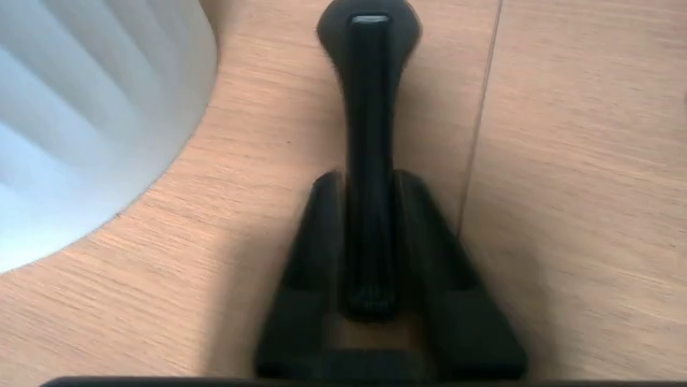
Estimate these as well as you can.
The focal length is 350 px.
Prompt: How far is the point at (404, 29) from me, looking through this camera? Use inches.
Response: about 5.5 inches

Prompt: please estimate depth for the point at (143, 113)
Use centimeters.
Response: about 13.3 centimeters

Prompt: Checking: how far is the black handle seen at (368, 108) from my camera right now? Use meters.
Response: about 0.122 meters

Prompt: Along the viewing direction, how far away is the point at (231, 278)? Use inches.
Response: about 5.3 inches

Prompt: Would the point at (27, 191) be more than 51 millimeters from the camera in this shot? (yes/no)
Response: yes

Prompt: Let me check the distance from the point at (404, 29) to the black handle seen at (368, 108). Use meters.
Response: about 0.044 meters

